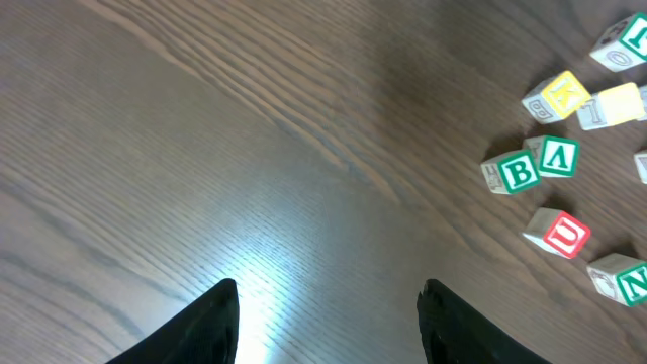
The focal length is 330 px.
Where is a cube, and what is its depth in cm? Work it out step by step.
Position in the image: (558, 96)
Opposite edges: (542, 82), (568, 114)
Apparent size = sqrt((568 - 542)**2 + (114 - 82)**2) = 41 px
True size ~ 3.4 cm
Depth = focal length * true size / apparent size = 330 * 3.4 / 41 = 27.4 cm
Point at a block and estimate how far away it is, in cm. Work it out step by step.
Position in the image: (556, 231)
Opposite edges: (546, 250), (568, 215)
Apparent size = sqrt((568 - 546)**2 + (250 - 215)**2) = 41 px
True size ~ 3.4 cm
Depth = focal length * true size / apparent size = 330 * 3.4 / 41 = 27.4 cm
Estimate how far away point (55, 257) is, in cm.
31.3
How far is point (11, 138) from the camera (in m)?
0.312
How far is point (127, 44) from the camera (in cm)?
30.8
